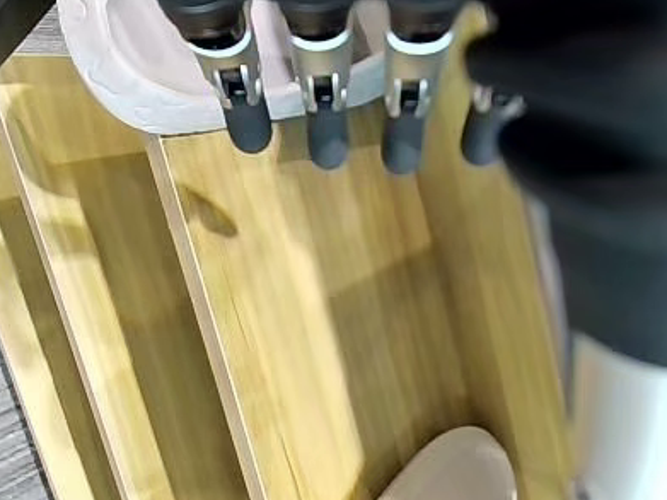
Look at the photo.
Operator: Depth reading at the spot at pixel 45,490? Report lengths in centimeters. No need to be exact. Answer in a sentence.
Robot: The camera is 64 cm from the spot at pixel 45,490.
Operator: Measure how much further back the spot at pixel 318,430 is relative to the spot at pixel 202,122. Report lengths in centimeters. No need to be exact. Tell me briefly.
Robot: Roughly 6 cm.
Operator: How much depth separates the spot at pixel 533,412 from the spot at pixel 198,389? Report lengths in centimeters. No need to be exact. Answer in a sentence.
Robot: My estimate is 8 cm.
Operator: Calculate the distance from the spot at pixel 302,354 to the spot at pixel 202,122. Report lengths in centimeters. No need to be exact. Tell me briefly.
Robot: 15 cm
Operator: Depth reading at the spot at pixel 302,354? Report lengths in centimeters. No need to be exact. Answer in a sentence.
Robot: The spot at pixel 302,354 sits about 33 cm away.
